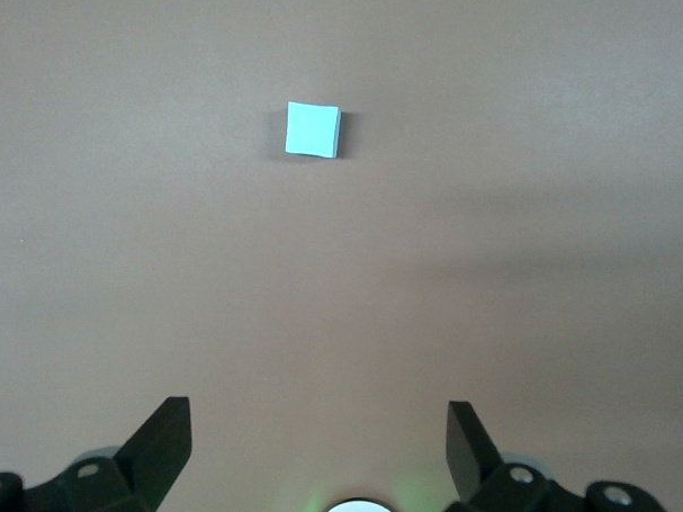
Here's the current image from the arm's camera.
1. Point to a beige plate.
beige plate not visible
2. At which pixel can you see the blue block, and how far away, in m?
312,128, 0.538 m
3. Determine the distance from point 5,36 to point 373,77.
0.484 m
